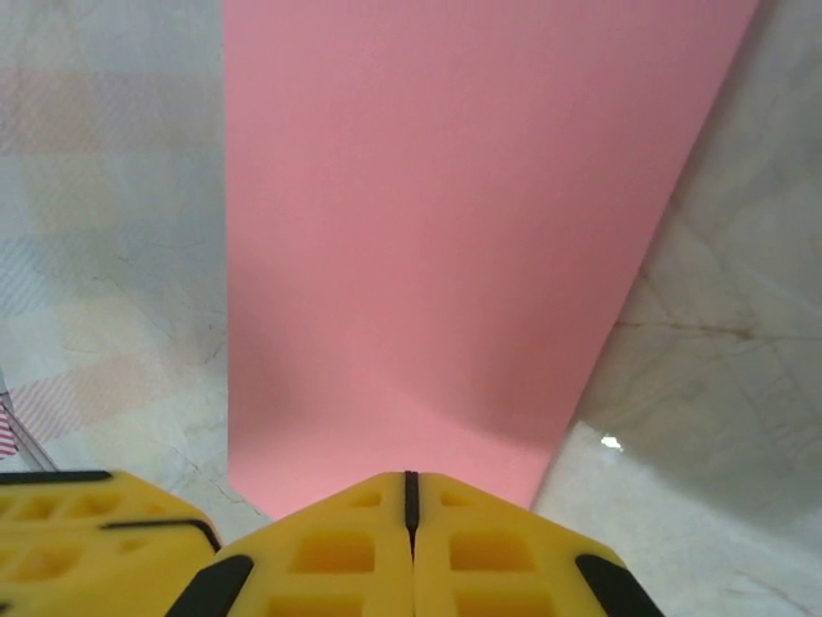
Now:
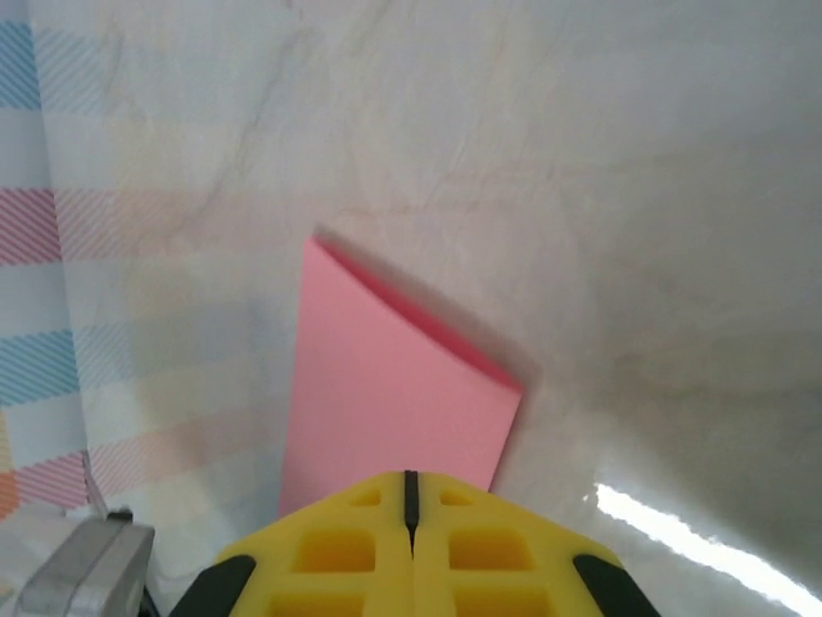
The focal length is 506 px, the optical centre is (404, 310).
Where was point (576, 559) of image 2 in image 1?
on the gripper
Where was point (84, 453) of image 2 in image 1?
[4, 395]
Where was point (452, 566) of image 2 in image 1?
on the gripper
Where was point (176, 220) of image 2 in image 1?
out of view
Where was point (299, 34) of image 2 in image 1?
out of view
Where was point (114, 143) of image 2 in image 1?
out of view
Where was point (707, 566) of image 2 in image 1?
out of view
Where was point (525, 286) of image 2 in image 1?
out of view
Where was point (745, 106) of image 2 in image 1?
out of view
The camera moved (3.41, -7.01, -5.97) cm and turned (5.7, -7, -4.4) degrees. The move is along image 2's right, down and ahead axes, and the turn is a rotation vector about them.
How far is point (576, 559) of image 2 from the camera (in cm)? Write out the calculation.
Same point in image 1: it moves with the camera, so can't triangulate
Depth by eye ≈ 6.1 cm
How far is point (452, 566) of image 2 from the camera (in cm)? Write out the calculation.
Same point in image 1: it moves with the camera, so can't triangulate
Depth by eye ≈ 7.0 cm
